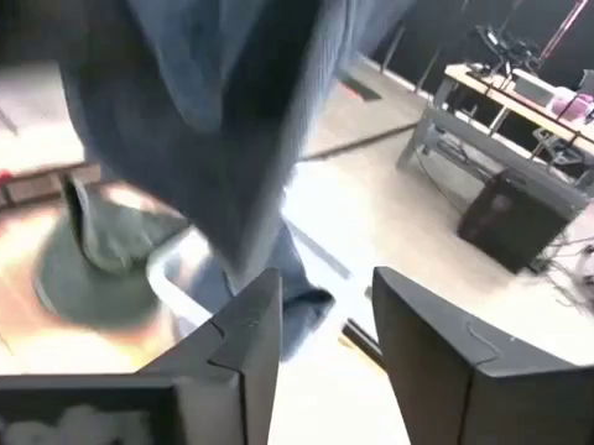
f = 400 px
[request] The point at [182, 293] is how far from the camera? Roughly is fine.
[reply] 15 inches
[request] What's the distance from my viewpoint to the point at [334, 186]? Roughly is fine.
[reply] 107 inches
[request] Please report the distance between the lens and the point at [334, 313]. Roughly is fine.
[reply] 17 inches
[request] Quick one: depth of the point at [51, 25]? Roughly is fine.
[reply] 7 inches
